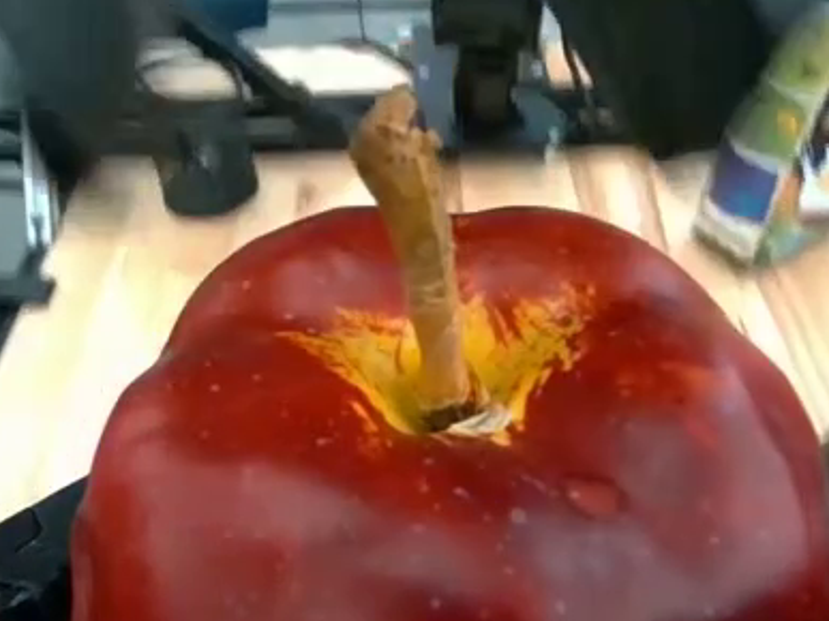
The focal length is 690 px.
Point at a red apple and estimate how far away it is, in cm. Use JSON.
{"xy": [450, 476], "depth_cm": 5.8}
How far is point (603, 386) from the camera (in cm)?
6.5
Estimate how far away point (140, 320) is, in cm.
50.8
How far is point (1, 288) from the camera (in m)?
0.523
